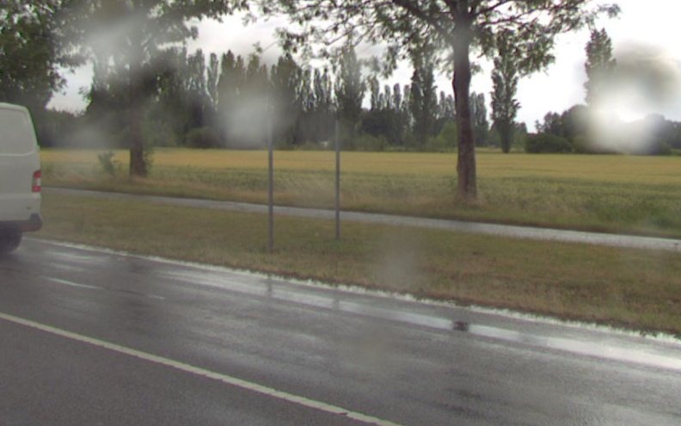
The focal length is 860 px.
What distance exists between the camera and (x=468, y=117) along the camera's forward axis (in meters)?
20.2

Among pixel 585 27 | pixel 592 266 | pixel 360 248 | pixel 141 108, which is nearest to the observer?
pixel 592 266

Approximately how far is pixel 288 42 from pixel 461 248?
31.8 ft

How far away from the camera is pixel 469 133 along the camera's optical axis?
66.4ft

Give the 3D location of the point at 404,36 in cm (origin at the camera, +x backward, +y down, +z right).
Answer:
(-1753, -355, 132)

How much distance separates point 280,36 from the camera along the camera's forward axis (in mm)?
20185

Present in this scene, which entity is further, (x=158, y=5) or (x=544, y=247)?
(x=158, y=5)

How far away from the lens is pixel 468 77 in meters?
20.1

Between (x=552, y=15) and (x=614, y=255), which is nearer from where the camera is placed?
(x=614, y=255)

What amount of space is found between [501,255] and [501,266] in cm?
102

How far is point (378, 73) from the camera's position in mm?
22496

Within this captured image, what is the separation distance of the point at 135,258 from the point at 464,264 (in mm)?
4423

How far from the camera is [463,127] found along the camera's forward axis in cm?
2021

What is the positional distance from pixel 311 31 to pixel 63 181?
1105 cm

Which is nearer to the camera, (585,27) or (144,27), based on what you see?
(585,27)

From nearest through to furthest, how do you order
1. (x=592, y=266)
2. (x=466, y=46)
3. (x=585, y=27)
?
(x=592, y=266) < (x=466, y=46) < (x=585, y=27)

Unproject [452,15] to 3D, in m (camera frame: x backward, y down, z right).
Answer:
(-20.10, -4.55, 2.67)

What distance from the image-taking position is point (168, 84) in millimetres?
29119

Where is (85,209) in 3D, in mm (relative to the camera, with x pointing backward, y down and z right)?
(-10205, -40, -3040)

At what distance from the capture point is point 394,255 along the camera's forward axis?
1244cm

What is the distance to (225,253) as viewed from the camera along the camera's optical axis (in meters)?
12.4

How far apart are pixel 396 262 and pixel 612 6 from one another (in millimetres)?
10241

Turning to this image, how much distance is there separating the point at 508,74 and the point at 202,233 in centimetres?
968
